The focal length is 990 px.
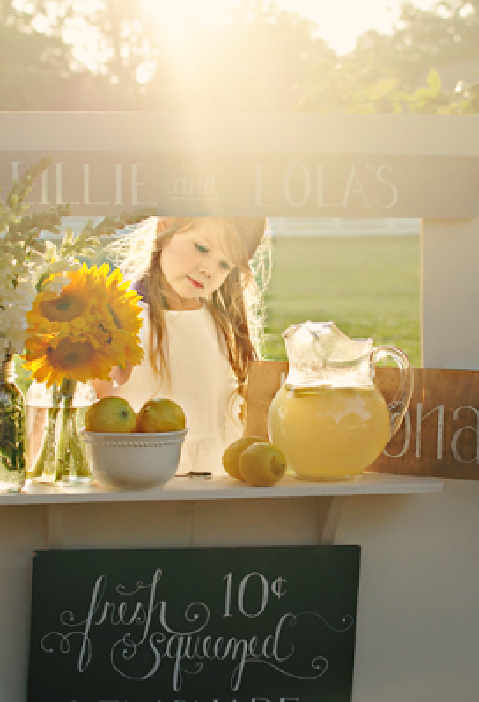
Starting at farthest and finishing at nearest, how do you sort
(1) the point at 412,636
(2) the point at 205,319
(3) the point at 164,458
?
(2) the point at 205,319
(1) the point at 412,636
(3) the point at 164,458

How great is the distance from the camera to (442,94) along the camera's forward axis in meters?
4.86

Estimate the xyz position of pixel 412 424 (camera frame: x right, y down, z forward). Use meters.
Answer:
(0.41, 0.17, 2.33)

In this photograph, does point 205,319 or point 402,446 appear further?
point 205,319

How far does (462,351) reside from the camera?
2.47 m

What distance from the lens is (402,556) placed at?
247 centimetres

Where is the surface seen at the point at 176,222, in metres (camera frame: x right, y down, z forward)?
(-0.17, -0.36, 2.77)

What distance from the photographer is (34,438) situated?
7.40 ft

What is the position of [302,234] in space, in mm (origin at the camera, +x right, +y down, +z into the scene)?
(1241, -2306, 19572)

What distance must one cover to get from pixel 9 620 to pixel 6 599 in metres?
0.05

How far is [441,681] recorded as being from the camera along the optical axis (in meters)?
2.50

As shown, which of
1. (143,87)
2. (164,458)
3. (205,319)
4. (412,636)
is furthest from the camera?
(143,87)

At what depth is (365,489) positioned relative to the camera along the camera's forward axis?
7.02ft

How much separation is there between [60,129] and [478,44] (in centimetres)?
4703

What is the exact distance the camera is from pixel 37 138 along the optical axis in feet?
7.64

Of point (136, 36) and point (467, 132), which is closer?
point (467, 132)

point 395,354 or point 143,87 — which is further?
point 143,87

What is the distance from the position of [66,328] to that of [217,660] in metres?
0.91

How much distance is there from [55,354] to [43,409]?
190 millimetres

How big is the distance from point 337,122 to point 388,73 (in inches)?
134

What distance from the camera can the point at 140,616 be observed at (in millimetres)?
2360

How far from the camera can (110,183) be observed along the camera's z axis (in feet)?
7.66

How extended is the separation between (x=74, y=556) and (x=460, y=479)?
0.93 metres
